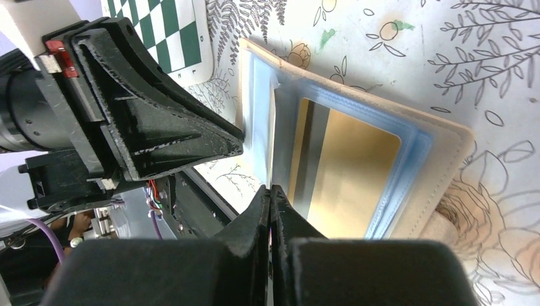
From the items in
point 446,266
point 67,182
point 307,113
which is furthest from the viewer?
point 67,182

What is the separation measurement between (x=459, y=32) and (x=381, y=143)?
0.174 ft

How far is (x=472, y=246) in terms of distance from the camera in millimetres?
117

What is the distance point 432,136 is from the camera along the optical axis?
0.11m

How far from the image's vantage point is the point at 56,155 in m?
0.35

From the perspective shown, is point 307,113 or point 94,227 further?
point 94,227

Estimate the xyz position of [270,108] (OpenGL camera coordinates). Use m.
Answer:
(-0.001, 0.032, -0.182)

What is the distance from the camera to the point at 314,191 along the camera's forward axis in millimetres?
174

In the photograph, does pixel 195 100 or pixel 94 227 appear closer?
pixel 195 100

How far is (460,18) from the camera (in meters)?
0.10

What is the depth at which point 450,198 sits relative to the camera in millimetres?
120

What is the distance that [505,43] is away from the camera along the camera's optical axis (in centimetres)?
9.6

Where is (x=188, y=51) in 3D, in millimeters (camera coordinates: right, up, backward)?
(-82, 103, -270)

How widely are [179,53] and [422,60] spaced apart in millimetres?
242

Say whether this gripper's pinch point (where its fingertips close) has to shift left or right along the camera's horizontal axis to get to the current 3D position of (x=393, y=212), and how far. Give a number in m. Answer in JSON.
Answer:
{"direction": "right", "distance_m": 0.061}

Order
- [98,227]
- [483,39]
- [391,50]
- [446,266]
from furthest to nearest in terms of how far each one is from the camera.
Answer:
[98,227] → [391,50] → [483,39] → [446,266]

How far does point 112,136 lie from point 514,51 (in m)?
0.21

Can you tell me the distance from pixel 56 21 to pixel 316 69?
151 millimetres

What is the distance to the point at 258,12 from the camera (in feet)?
0.61

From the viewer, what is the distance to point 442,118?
0.378 ft

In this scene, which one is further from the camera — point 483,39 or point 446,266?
point 483,39

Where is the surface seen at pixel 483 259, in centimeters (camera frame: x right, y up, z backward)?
(9.0, -4.4, -11.6)

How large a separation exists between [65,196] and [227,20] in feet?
1.00

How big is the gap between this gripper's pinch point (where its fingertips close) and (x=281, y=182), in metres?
0.04

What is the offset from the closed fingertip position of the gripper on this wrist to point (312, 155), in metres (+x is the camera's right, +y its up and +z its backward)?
(0.025, 0.018, -0.018)

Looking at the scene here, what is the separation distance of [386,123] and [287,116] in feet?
0.21

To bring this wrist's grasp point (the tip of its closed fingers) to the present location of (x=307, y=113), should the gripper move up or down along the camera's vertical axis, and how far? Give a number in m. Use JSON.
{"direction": "up", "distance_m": 0.043}
